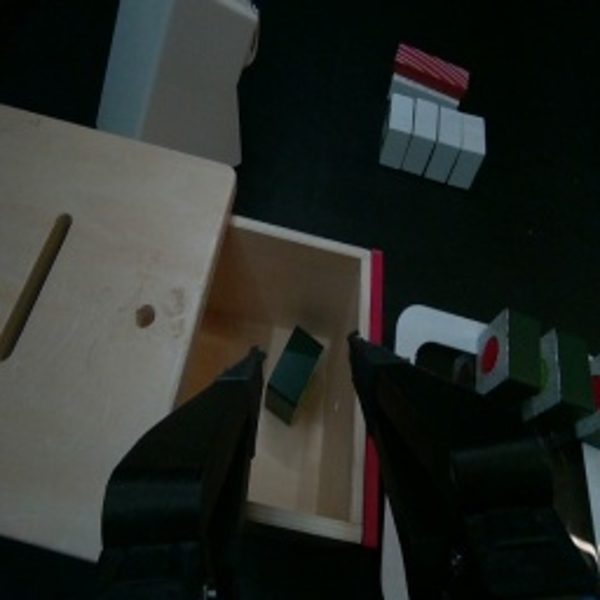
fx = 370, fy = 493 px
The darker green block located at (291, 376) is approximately 0.9 in in width.
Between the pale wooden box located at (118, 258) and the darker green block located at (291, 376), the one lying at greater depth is the darker green block.
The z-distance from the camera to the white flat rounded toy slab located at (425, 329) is 10.1 in.
